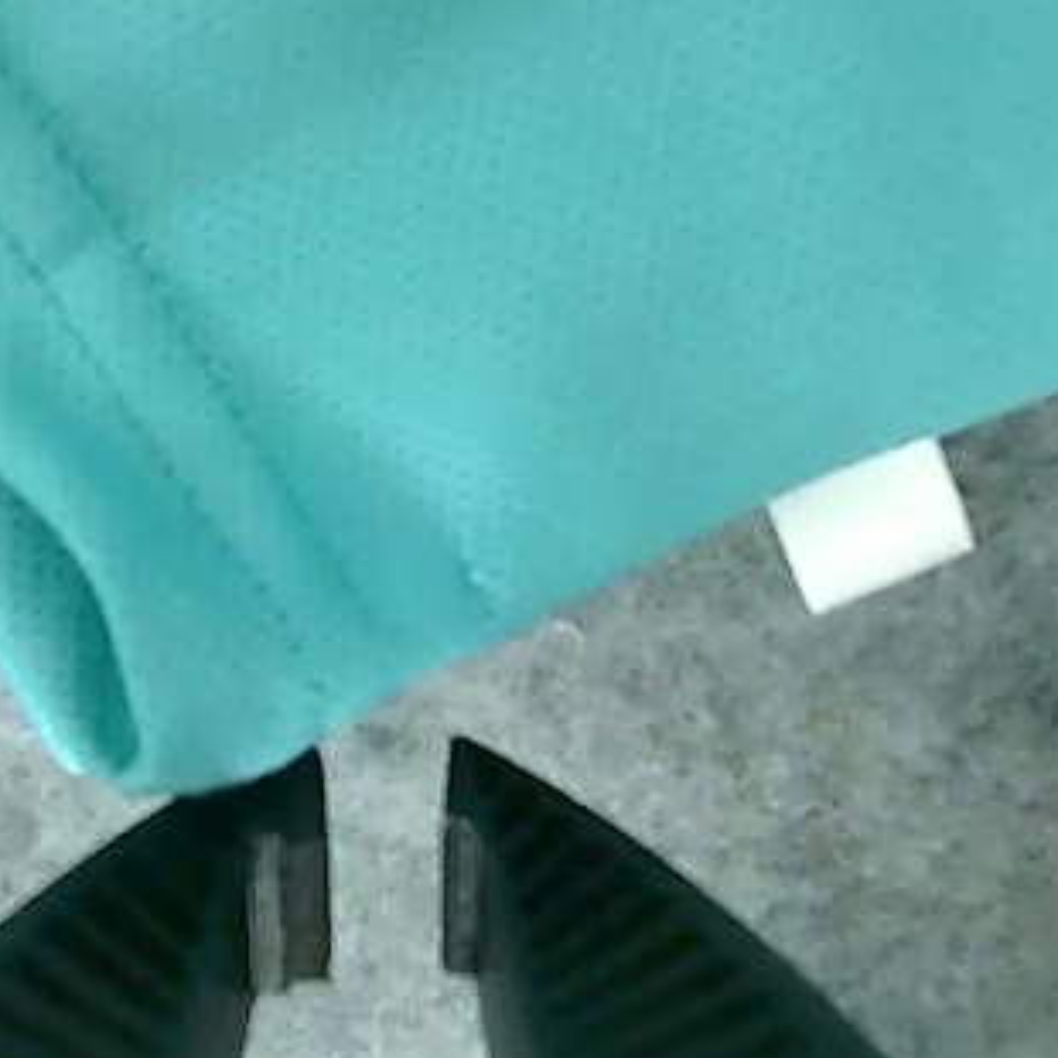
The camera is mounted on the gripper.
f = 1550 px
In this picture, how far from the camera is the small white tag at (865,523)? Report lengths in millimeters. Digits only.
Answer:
127
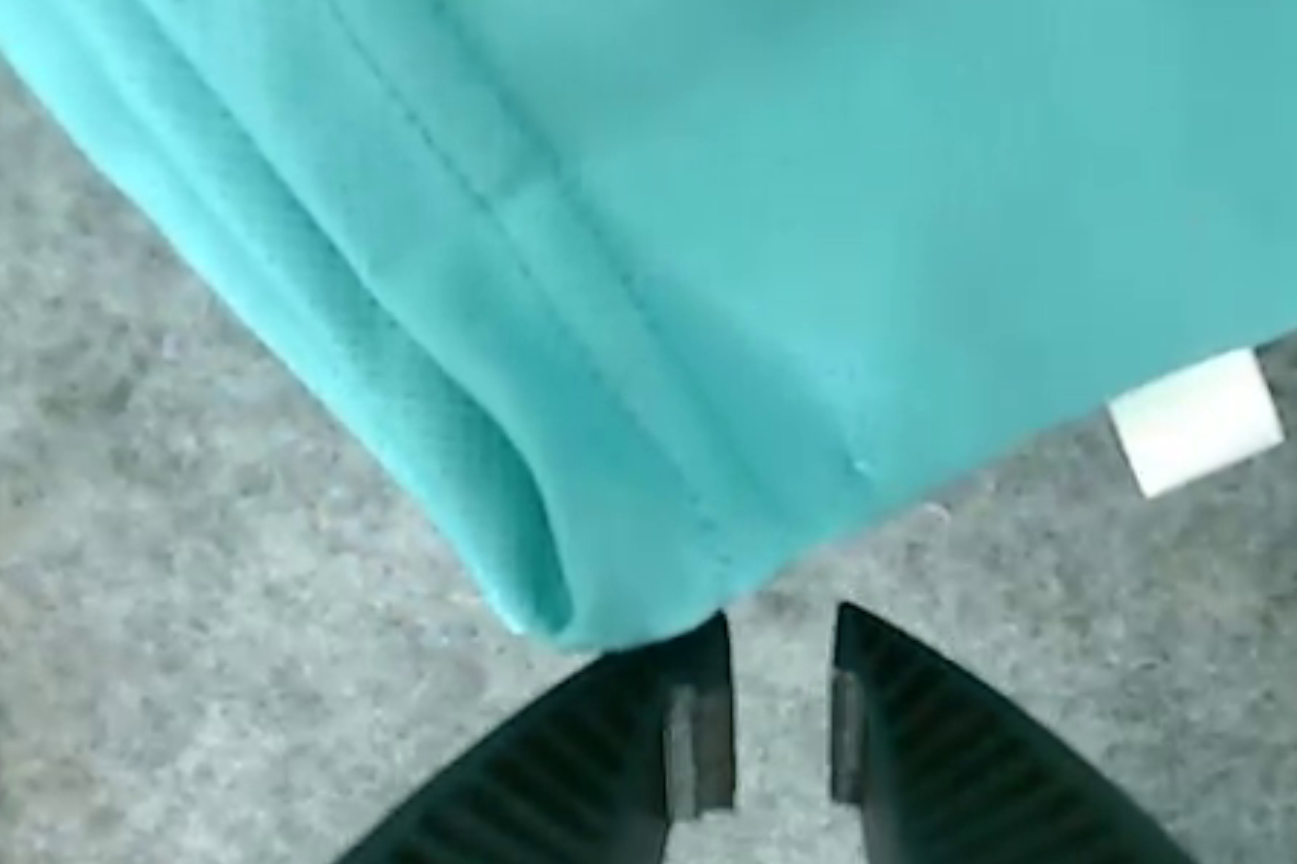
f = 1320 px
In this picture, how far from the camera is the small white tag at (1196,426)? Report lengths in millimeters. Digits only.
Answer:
128
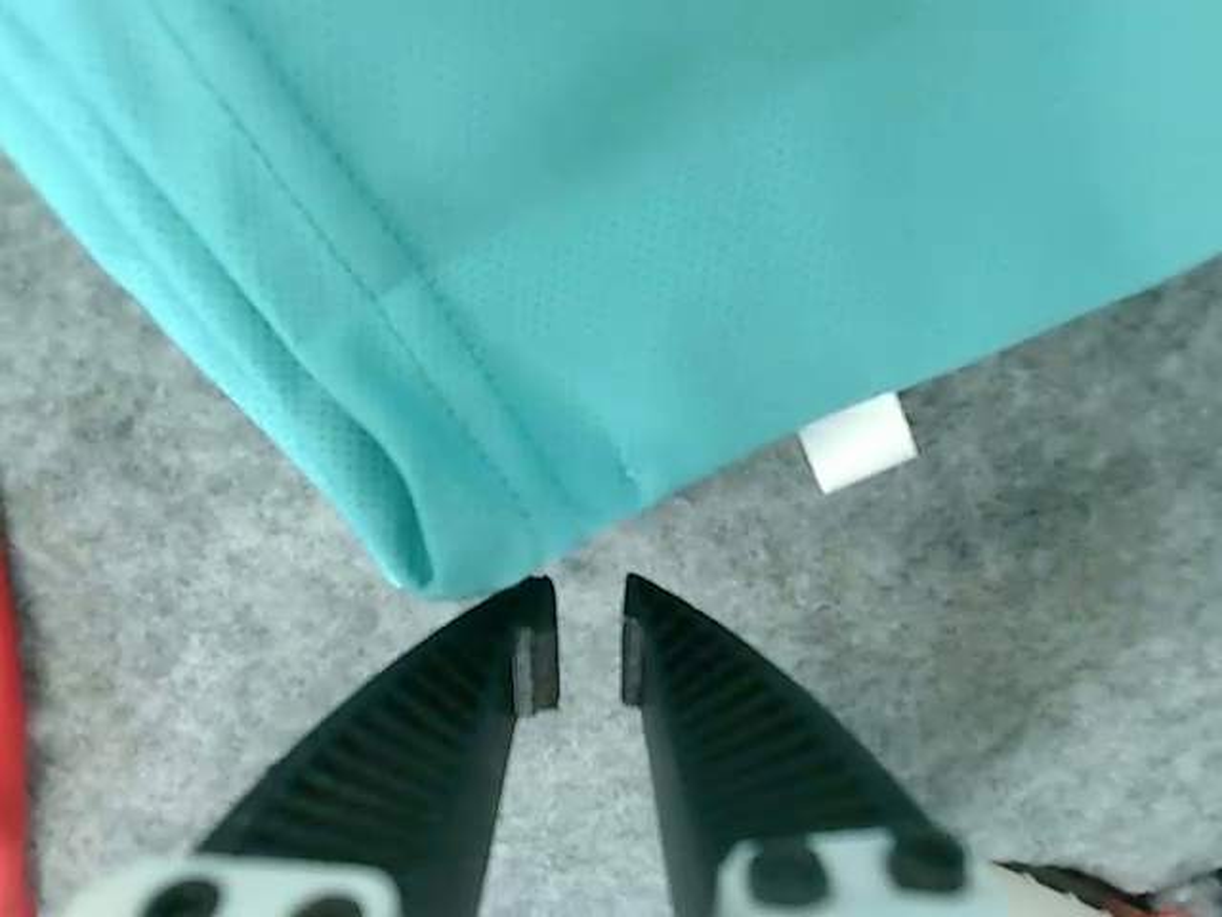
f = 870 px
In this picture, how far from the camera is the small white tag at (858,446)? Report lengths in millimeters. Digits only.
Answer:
126
